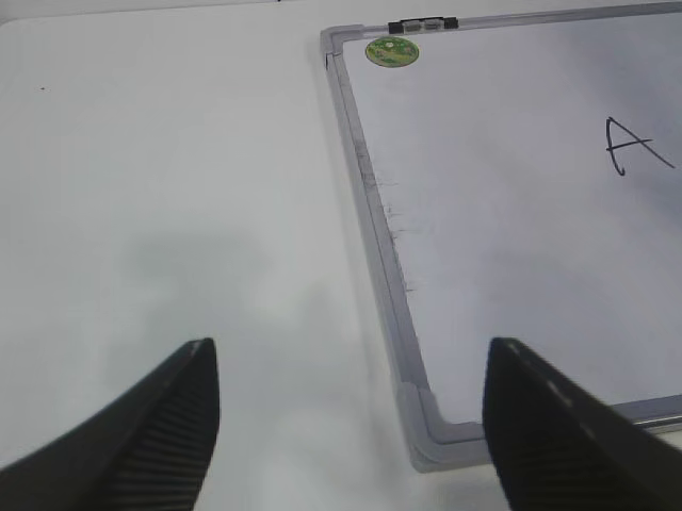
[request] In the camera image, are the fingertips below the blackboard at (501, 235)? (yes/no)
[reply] Yes.
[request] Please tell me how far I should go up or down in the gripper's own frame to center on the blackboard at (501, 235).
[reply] Down 0.065 m.
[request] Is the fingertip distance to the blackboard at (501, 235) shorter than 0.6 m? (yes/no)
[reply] Yes.
